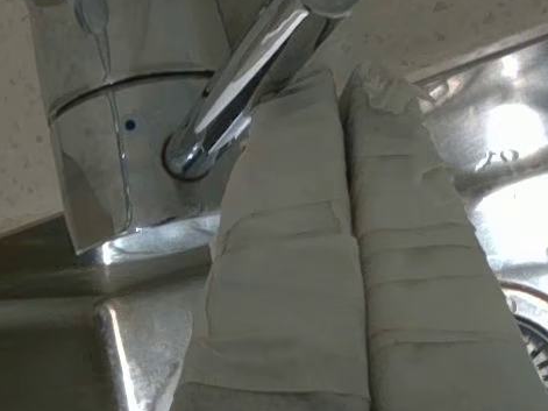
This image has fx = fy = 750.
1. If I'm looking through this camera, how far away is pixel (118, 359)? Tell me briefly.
The range from the camera to pixel (118, 359) is 493 millimetres.
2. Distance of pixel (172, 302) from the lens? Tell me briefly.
Judging by eye, pixel (172, 302) is 487 millimetres from the camera.
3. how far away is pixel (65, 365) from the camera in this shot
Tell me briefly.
Measured from the camera, pixel (65, 365) is 456 millimetres away.
